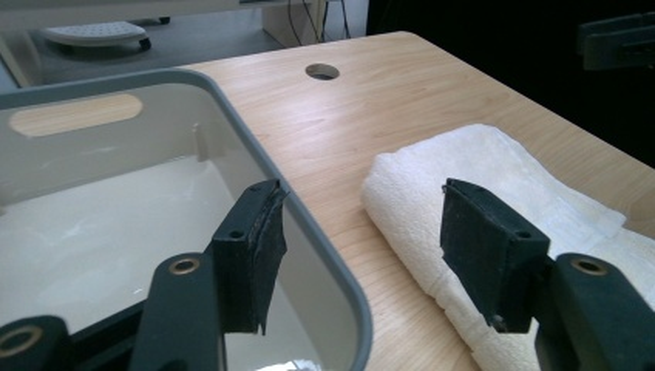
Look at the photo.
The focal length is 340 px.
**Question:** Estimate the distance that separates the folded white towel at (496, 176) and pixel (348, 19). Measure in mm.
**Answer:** Roughly 1655mm.

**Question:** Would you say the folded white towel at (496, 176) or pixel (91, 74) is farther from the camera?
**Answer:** Pixel (91, 74) is the farther one.

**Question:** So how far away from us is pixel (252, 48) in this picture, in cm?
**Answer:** Close to 177cm.

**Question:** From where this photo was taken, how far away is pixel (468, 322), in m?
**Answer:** It's about 0.21m away.

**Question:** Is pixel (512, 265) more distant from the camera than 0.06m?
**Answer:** yes

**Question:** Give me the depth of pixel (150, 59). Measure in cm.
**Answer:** I'd estimate 158cm.

